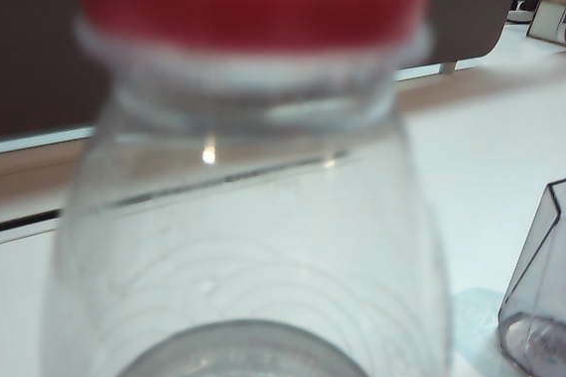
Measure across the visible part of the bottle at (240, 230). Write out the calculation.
Actual span ~ 30.0 cm
Endpoints: (58, 230), (432, 230)
Apparent span = 432 - 58 = 374 px
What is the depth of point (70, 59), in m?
0.433
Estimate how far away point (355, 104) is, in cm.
56.8
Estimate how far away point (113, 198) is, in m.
0.373
